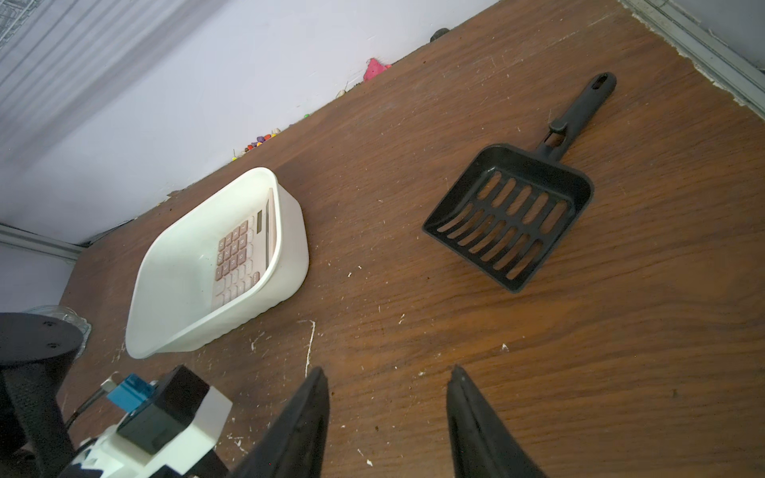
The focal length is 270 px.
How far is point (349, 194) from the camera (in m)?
0.353
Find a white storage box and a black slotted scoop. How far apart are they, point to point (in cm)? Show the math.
White storage box: pixel (265, 307), depth: about 31.3 cm
Black slotted scoop: pixel (511, 216), depth: about 25.0 cm
Offset across the image: about 27.5 cm
Depth offset = 31.3 - 25.0 = 6.3 cm
Straight-line distance = sqrt(offset across the image^2 + depth offset^2) = sqrt(27.5^2 + 6.3^2) = 28.2 cm
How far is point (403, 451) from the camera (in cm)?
21.9
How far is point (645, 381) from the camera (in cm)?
17.7
